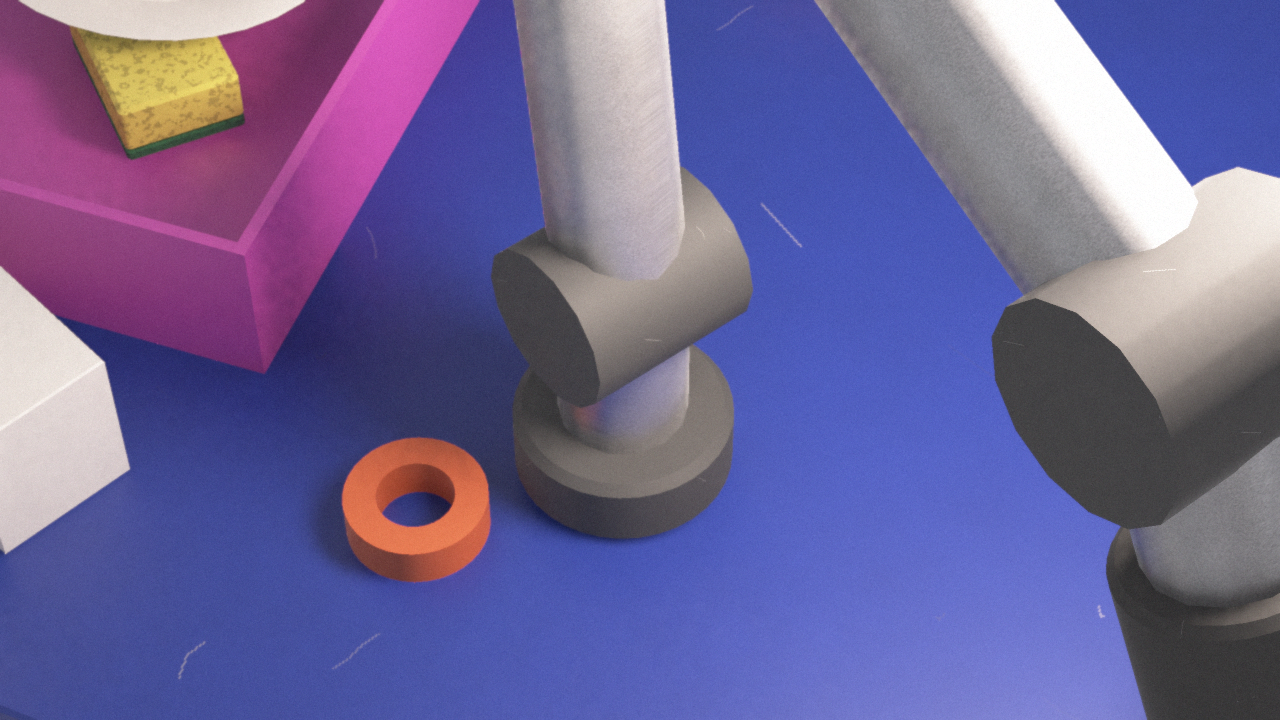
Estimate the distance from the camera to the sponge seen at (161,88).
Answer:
roughly 1.228 m
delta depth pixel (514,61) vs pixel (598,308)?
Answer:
roughly 0.276 m
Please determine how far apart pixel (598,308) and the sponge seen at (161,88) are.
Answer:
roughly 0.311 m
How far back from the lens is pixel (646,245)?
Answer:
roughly 1.010 m
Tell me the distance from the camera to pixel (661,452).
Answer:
roughly 1.094 m
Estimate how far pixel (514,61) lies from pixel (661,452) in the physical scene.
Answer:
roughly 0.271 m
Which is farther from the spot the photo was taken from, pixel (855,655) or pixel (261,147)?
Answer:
pixel (261,147)
